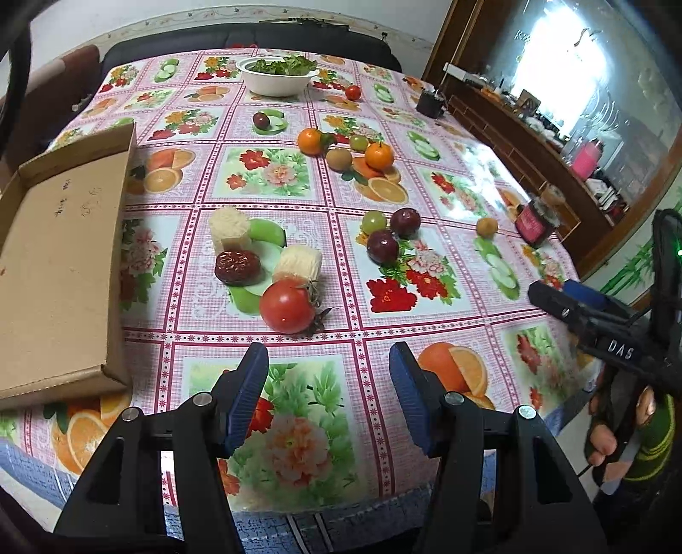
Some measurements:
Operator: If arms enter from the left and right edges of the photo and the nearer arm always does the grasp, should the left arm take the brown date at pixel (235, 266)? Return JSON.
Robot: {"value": "yes"}
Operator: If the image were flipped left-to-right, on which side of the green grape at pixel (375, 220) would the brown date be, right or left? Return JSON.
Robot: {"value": "right"}
